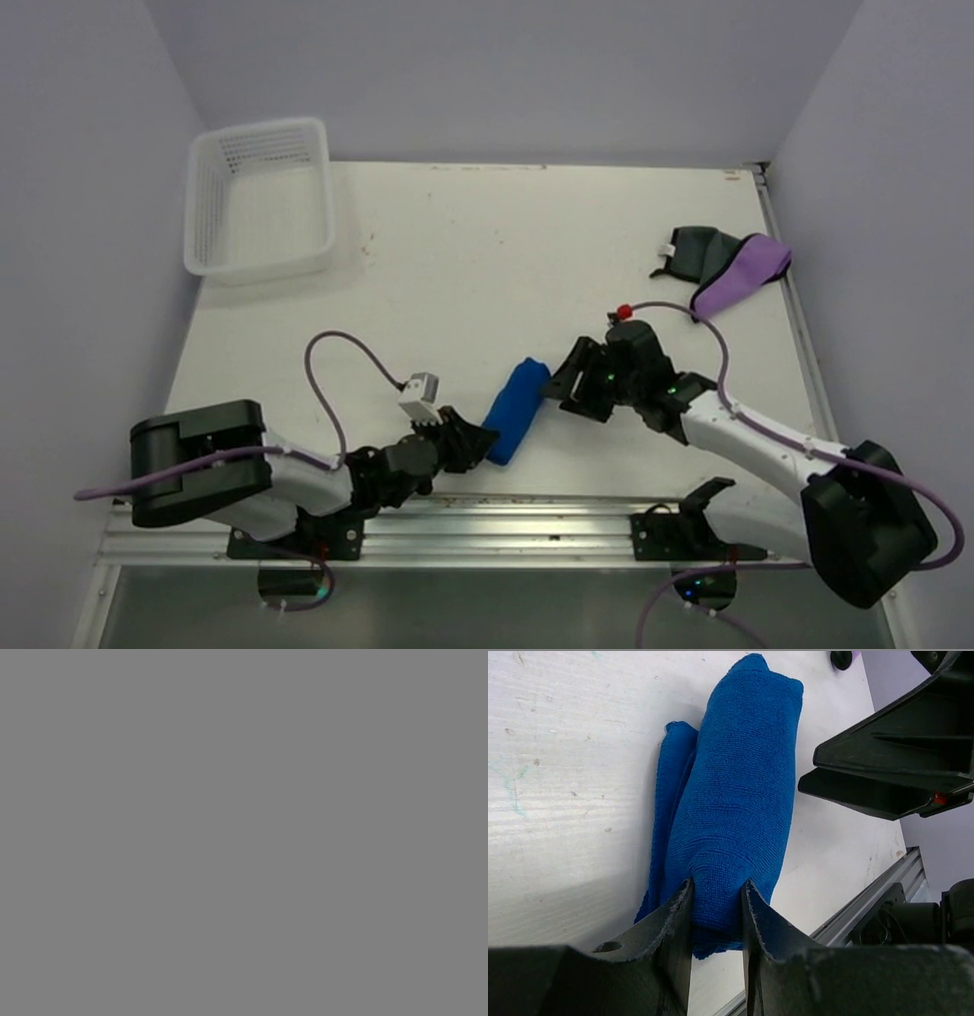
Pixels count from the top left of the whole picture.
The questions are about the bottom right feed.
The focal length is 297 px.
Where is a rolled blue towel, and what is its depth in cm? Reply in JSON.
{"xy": [738, 787], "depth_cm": 14.7}
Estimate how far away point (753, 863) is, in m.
0.139
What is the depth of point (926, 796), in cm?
19.6
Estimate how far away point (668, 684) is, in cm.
20.0
